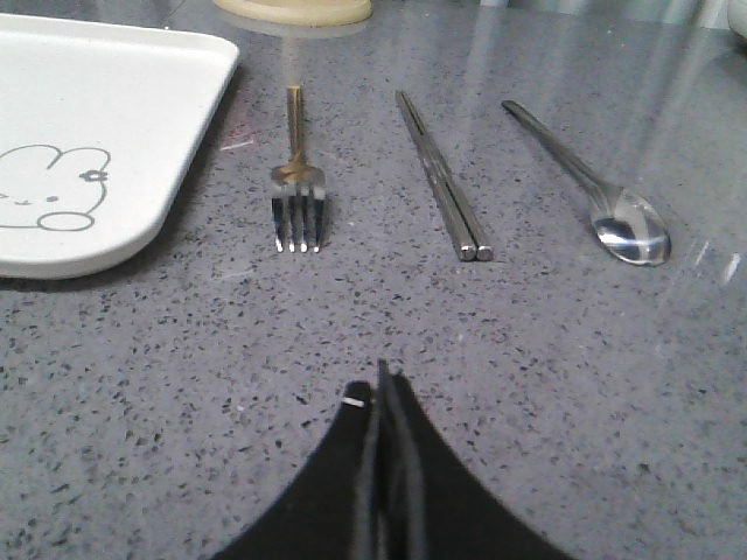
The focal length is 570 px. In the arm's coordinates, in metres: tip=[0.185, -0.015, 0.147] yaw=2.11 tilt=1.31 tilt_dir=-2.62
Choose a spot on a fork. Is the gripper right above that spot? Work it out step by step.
Fork: pixel (299, 191)
Going straight down, the gripper lands at: (375, 536)
Gap right in the picture ≈ -0.032 m
Gap up in the picture ≈ 0.134 m
Picture right, in the arm's axes = (cos(yaw), sin(yaw)) = (cos(2.11), sin(2.11)) = (-0.513, 0.858)
Picture up, in the arm's axes = (-sin(yaw), cos(yaw)) = (-0.858, -0.513)
Move = gap right * picture right + gap up * picture up = -0.032 * (-0.513, 0.858) + 0.134 * (-0.858, -0.513) = (-0.099, -0.096) m
Target = tip + move = (0.185, -0.015) + (-0.099, -0.096) = (0.086, -0.111) m
Distance to move = sqrt((-0.099)^2 + (-0.096)^2) = 0.138 m
Lined up (within 0.02 m)? 0.138 >= 0.02, so no
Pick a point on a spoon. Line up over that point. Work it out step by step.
Spoon: pixel (626, 222)
Going straight down, the gripper lands at: (375, 536)
Gap right in the picture ≈ 0.118 m
Gap up in the picture ≈ 0.154 m
Picture right, in the arm's axes = (cos(yaw), sin(yaw)) = (cos(2.11), sin(2.11)) = (-0.513, 0.858)
Picture up, in the arm's axes = (-sin(yaw), cos(yaw)) = (-0.858, -0.513)
Move = gap right * picture right + gap up * picture up = 0.118 * (-0.513, 0.858) + 0.154 * (-0.858, -0.513) = (-0.193, 0.022) m
Target = tip + move = (0.185, -0.015) + (-0.193, 0.022) = (-0.008, 0.007) m
Distance to move = sqrt((-0.193)^2 + 0.022^2) = 0.194 m
Lined up to begin with (within 0.02 m)? 0.194 >= 0.02, so no
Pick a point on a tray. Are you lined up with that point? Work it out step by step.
Tray: pixel (107, 105)
Going straight down, the gripper lands at: (375, 536)
Gap right in the picture ≈ -0.147 m
Gap up in the picture ≈ 0.235 m
Picture right, in the arm's axes = (cos(yaw), sin(yaw)) = (cos(2.11), sin(2.11)) = (-0.513, 0.858)
Picture up, in the arm's axes = (-sin(yaw), cos(yaw)) = (-0.858, -0.513)
Move = gap right * picture right + gap up * picture up = -0.147 * (-0.513, 0.858) + 0.235 * (-0.858, -0.513) = (-0.126, -0.247) m
Target = tip + move = (0.185, -0.015) + (-0.126, -0.247) = (0.059, -0.262) m
Distance to move = sqrt((-0.126)^2 + (-0.247)^2) = 0.277 m
Lined up (within 0.02 m)? 0.277 >= 0.02, so no
